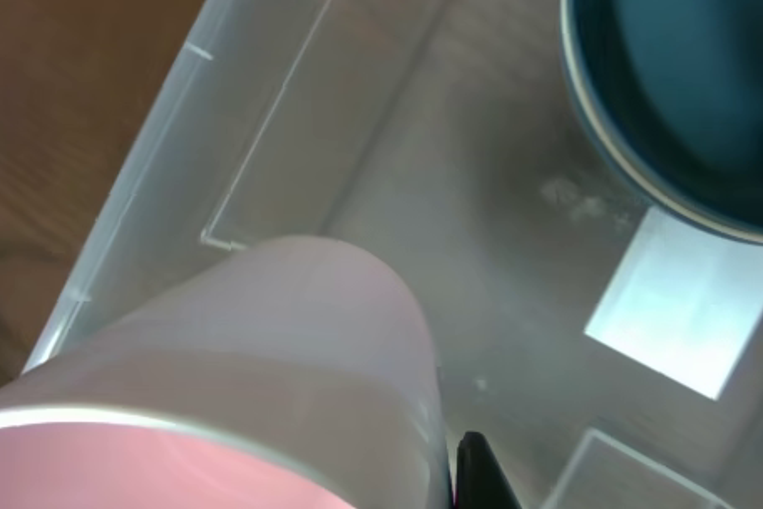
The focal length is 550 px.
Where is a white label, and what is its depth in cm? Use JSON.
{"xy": [688, 315], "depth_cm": 26.5}
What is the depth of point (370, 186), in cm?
28.2
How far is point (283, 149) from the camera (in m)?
0.286
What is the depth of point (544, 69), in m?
0.271
